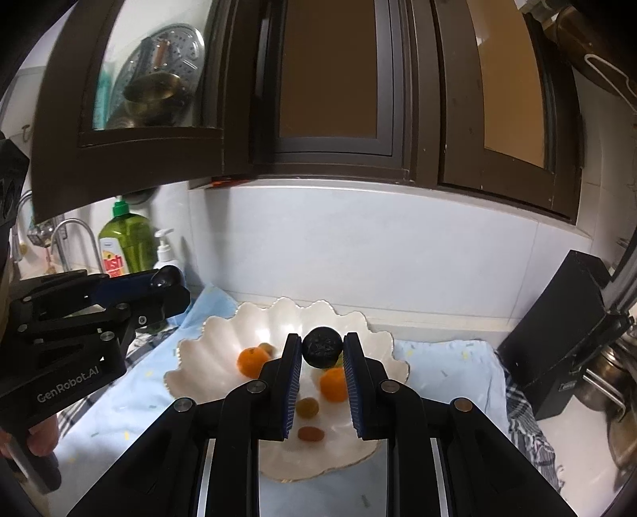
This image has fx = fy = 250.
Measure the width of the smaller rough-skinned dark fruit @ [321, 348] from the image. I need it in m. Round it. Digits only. 0.02
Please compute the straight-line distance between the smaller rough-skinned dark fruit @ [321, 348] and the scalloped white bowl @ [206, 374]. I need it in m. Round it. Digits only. 0.25
